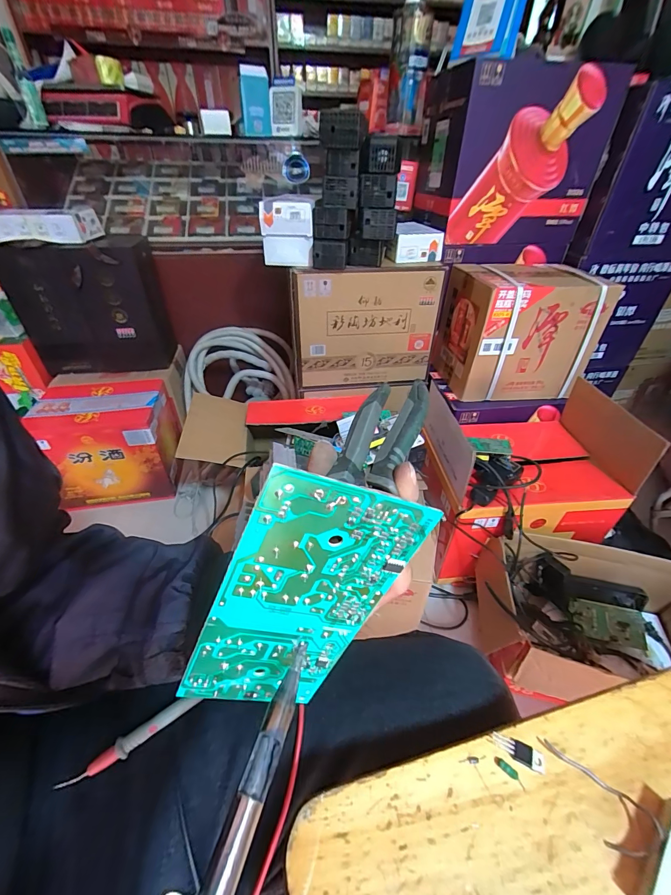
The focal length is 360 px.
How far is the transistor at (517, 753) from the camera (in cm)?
21.1
